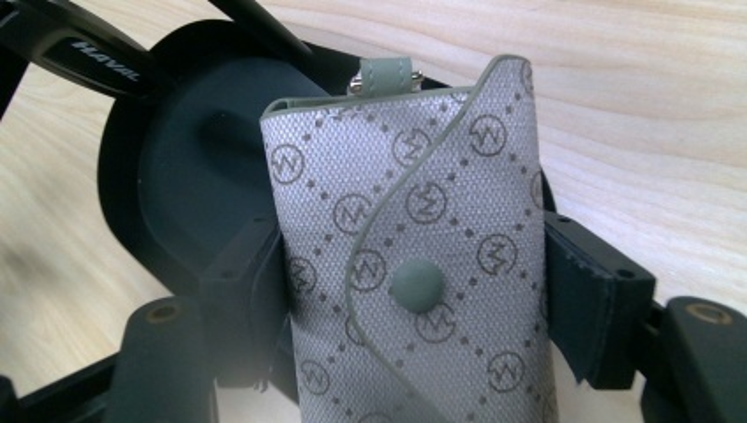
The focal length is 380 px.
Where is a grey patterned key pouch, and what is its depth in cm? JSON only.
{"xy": [406, 168], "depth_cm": 7.5}
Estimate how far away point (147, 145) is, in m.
0.281
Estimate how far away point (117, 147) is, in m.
0.267
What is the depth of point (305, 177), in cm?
7.7
